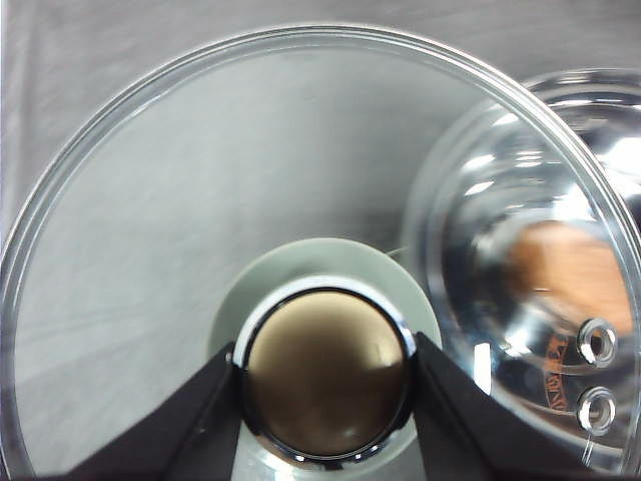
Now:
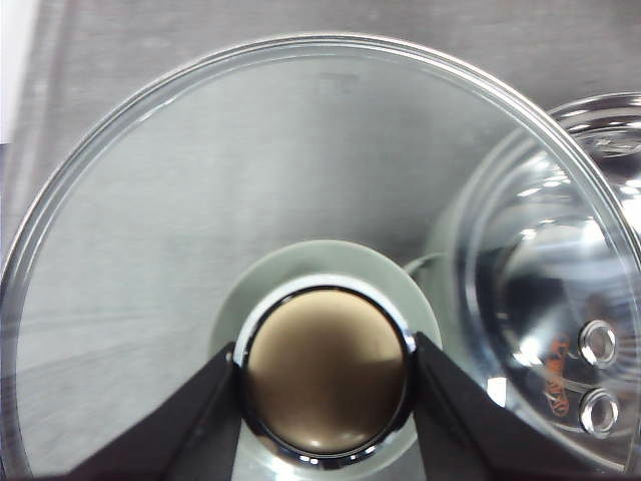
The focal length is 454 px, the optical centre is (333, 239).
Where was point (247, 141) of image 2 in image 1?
[232, 139]
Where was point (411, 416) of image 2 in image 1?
on the gripper
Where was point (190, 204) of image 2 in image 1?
[179, 205]
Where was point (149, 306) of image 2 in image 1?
[144, 307]
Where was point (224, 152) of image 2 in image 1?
[210, 152]
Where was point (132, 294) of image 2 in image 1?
[127, 296]
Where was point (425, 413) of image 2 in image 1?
on the gripper
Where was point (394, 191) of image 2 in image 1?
[379, 180]
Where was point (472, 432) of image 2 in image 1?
on the gripper
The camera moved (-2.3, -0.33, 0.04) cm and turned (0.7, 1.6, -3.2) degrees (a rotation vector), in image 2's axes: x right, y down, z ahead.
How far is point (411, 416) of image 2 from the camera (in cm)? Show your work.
Same point in image 1: it moves with the camera, so can't triangulate
Depth ≈ 11.7 cm
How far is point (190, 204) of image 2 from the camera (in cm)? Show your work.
Same point in image 1: (179, 205)
Lens distortion: small
With the camera's turn undone = (179, 205) rotated by (-0.7, -1.6, 3.2) degrees = (167, 201)
Parallax in x = 167 - 190 = -23 px
Pixels from centre = 167 - 333 = -166 px
Depth = (focal length × move right - pixels from centre × move ahead) / parallax = (454 × (-2.3) - (-166) × 0.04) / (-23) = (-1044.2 - (-6.64)) / (-23) = -1037.56 / (-23) = 45.1 cm
